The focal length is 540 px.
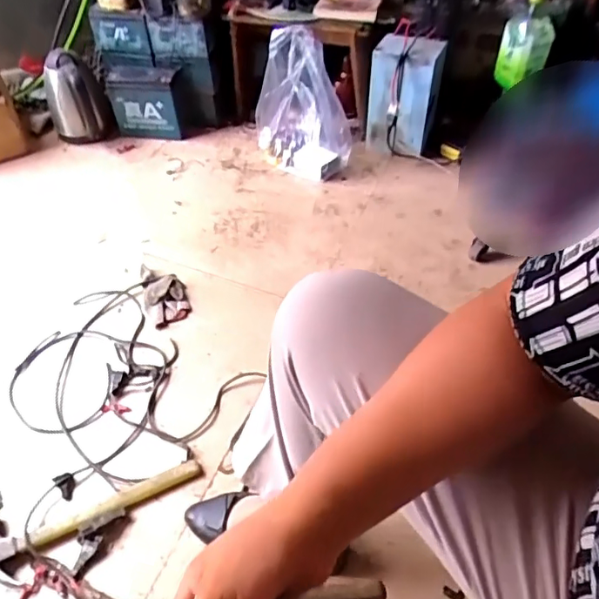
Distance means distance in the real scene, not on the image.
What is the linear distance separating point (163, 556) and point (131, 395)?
0.29m

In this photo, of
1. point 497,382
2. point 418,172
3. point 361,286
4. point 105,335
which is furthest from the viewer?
point 418,172

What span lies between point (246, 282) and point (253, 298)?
46 millimetres

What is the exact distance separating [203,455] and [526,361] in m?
0.65

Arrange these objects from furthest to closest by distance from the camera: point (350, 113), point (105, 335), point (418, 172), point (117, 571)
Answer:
1. point (350, 113)
2. point (418, 172)
3. point (105, 335)
4. point (117, 571)

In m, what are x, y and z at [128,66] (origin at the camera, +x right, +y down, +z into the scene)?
(-0.460, -0.627, 1.444)

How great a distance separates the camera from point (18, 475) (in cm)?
86.0

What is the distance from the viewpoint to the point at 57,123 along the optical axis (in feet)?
4.90

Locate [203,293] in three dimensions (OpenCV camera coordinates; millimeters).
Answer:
(-201, -12, 1122)

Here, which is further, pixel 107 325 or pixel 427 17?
pixel 427 17

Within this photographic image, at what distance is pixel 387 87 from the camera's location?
4.569ft

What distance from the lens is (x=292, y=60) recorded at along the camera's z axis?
50.64 inches

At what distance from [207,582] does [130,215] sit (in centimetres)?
109.3

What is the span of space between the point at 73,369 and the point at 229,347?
294mm

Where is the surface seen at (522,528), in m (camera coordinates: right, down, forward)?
(0.164, 0.169, 0.395)

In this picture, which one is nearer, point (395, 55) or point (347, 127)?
point (395, 55)

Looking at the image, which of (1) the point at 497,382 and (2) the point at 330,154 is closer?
(1) the point at 497,382

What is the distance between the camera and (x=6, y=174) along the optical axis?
4.683 feet

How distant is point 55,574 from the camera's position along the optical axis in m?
0.76

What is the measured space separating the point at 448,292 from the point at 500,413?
72.6 cm

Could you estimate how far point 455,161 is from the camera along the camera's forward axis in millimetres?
1434

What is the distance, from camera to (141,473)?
2.827 feet

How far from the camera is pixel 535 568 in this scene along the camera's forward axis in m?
0.40
